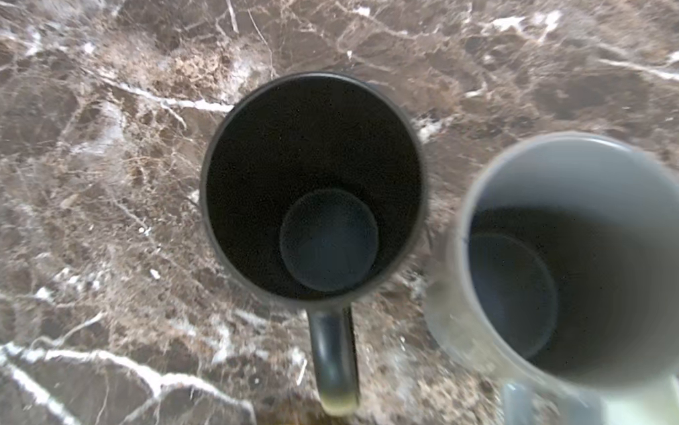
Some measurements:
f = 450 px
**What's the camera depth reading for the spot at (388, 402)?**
The camera sees the spot at (388, 402) at a depth of 0.245 metres.

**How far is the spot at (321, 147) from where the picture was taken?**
The spot at (321, 147) has a depth from the camera of 0.226 metres.

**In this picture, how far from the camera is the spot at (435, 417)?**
The distance between the lens and the spot at (435, 417) is 0.242 metres.

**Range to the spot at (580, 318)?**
The spot at (580, 318) appears at a camera distance of 0.218 metres.

